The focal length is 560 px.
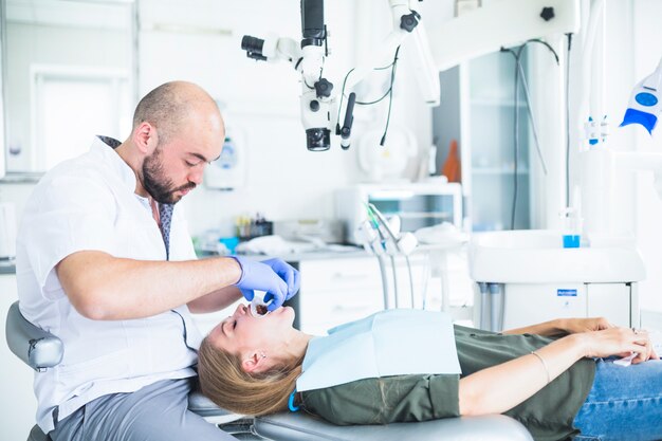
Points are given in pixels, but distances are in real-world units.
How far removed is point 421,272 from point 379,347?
181 cm

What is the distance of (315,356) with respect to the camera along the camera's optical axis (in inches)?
50.7

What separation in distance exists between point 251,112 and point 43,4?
45.6 inches

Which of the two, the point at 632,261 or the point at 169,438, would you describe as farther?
the point at 632,261

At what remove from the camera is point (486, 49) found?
188 centimetres

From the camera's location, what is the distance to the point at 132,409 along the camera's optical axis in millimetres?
1212

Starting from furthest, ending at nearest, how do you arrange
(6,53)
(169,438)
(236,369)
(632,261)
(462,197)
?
1. (462,197)
2. (6,53)
3. (632,261)
4. (236,369)
5. (169,438)

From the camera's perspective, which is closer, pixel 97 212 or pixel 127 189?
pixel 97 212

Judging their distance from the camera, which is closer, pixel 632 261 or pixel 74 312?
pixel 74 312

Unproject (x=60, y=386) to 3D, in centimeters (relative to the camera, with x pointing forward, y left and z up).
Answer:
(124, 60, -37)

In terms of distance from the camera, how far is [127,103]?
2.97 m

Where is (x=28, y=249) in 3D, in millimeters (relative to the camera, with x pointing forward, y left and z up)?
(1191, 642, -60)

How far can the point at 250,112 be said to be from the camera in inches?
128

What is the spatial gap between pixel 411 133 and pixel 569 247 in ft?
5.91

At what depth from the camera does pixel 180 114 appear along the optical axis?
1.42 m

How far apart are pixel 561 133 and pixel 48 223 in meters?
1.67

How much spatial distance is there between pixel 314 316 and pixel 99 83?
5.37 feet

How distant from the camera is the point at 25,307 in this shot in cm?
134

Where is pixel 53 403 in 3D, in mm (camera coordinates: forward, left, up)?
(1233, 609, -401)

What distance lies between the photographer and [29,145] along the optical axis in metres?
2.81

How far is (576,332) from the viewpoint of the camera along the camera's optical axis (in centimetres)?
153

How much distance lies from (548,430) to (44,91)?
271 centimetres

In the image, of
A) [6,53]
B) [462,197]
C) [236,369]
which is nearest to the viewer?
[236,369]
